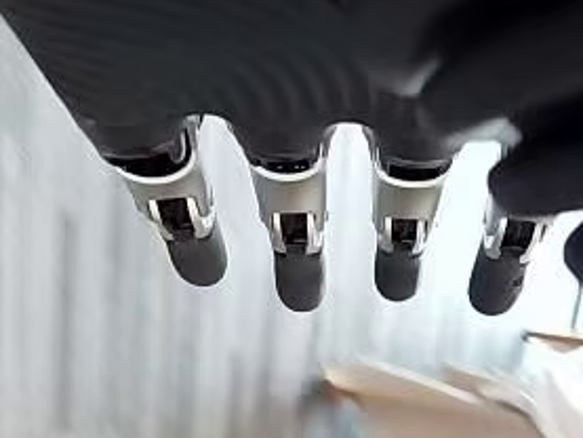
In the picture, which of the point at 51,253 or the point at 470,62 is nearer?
the point at 470,62

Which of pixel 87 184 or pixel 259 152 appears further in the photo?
pixel 87 184

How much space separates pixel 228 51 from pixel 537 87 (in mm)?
37

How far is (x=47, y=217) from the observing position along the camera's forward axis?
2.598 feet

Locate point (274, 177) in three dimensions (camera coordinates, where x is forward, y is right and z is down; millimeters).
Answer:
(147, -3, -8)

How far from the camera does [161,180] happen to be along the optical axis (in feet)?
0.463

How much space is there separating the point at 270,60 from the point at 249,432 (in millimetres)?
1040

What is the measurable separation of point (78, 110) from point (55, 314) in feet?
2.452

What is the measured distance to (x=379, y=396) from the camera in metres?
1.171

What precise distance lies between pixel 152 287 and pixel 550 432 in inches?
25.80

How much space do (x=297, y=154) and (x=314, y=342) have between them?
41.20 inches

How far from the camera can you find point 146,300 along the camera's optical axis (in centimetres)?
88.6

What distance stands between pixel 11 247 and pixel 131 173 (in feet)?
2.231

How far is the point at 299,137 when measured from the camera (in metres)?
0.101

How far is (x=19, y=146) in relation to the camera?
2.518ft

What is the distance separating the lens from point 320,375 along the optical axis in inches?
46.23

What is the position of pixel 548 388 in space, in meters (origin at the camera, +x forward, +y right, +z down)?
(0.975, 0.421, 0.274)

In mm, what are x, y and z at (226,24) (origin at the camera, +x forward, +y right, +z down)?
(75, -6, -20)

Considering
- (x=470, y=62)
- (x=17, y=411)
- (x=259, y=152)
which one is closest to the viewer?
(x=470, y=62)

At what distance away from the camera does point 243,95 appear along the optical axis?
0.290ft

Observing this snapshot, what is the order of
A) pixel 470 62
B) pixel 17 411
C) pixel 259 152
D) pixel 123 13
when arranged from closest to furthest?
pixel 470 62 → pixel 123 13 → pixel 259 152 → pixel 17 411

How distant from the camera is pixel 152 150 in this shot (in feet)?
0.409

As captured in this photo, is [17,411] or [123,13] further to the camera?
[17,411]
